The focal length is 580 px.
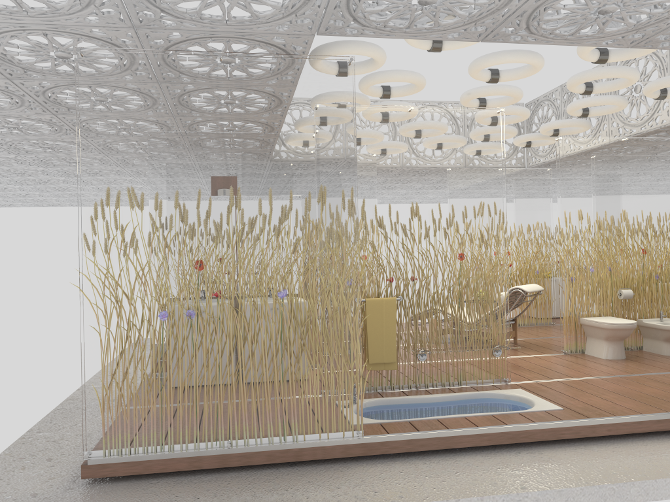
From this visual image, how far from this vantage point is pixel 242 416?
381cm

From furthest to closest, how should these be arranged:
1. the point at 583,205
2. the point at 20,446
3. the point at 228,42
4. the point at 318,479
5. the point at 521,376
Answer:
the point at 583,205 > the point at 521,376 > the point at 20,446 > the point at 228,42 > the point at 318,479

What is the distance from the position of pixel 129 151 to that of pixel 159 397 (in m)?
1.58

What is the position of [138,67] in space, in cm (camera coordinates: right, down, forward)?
(-126, -118, 372)

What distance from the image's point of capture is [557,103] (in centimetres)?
988

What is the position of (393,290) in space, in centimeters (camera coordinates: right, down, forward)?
(53, 36, 527)

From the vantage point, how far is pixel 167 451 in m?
3.72

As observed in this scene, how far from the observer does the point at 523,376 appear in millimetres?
5793

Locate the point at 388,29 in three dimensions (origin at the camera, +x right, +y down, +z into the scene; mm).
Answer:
(370, -1517, 3974)

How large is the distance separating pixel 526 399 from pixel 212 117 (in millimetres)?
3425

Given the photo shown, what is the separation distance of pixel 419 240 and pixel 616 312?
324 centimetres

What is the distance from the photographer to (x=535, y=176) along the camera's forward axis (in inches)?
377

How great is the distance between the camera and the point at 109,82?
3686 mm

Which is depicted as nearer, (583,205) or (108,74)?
(108,74)

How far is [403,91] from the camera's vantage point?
638 centimetres

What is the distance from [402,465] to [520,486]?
779mm

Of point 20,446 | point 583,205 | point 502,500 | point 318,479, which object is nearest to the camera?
point 502,500

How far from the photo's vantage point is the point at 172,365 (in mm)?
3733

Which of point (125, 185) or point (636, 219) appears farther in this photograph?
point (636, 219)

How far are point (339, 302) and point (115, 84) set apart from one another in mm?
2019

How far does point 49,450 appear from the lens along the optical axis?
4.36m

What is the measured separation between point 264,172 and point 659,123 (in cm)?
604

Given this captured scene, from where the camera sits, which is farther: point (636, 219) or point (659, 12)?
point (636, 219)
